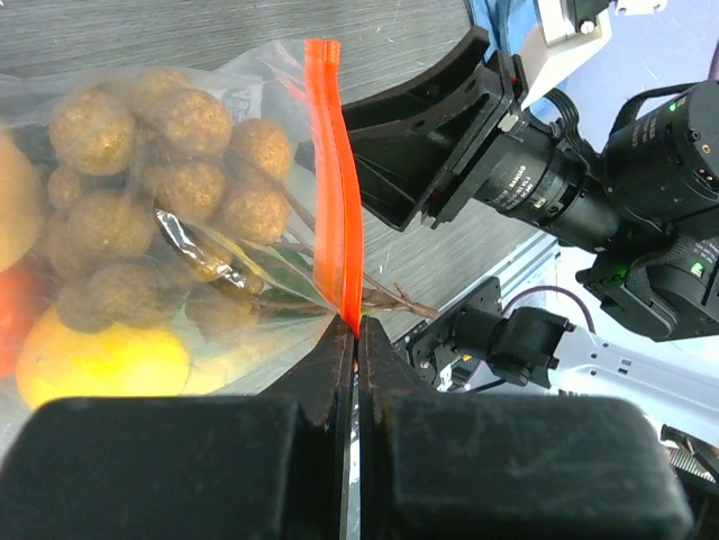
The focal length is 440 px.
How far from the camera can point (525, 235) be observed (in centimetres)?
70.0

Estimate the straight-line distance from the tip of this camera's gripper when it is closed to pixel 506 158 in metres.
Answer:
0.15

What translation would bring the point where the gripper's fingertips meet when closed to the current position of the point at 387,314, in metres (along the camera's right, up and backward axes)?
(0.034, -0.032, -0.359)

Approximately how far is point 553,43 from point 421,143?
75 mm

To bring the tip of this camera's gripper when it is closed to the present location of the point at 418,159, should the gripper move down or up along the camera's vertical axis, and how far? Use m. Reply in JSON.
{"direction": "up", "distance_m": 0.079}

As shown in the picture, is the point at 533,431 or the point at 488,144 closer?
the point at 533,431

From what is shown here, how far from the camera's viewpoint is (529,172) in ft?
0.81

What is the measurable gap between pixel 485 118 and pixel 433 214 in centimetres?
6.9

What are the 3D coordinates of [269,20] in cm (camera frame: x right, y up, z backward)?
(-7.2, 20.0, -34.9)

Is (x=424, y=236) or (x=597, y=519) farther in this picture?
(x=424, y=236)

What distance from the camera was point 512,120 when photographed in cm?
21.3

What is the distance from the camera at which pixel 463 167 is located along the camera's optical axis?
23.9 centimetres

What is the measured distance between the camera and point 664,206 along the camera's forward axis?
218mm

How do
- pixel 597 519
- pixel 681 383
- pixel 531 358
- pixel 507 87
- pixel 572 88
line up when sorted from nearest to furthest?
pixel 597 519 < pixel 507 87 < pixel 681 383 < pixel 531 358 < pixel 572 88

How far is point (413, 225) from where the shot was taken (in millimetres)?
514

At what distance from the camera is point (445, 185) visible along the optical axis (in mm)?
256

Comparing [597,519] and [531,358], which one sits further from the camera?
[531,358]

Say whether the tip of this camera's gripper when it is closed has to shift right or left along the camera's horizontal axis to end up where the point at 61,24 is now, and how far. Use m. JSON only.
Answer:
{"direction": "left", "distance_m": 0.177}

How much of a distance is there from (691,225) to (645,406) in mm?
275

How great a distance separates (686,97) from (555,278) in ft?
2.14

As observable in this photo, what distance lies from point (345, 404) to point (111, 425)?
5.6cm

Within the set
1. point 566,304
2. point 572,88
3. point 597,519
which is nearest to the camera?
point 597,519

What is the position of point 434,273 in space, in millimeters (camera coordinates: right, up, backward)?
(94, -2, -558)

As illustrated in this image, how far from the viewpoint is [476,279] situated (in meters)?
0.63

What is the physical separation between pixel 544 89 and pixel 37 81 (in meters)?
0.29

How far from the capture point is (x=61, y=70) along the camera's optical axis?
0.873ft

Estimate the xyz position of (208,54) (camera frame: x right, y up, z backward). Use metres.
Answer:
(-0.112, 0.160, -0.323)
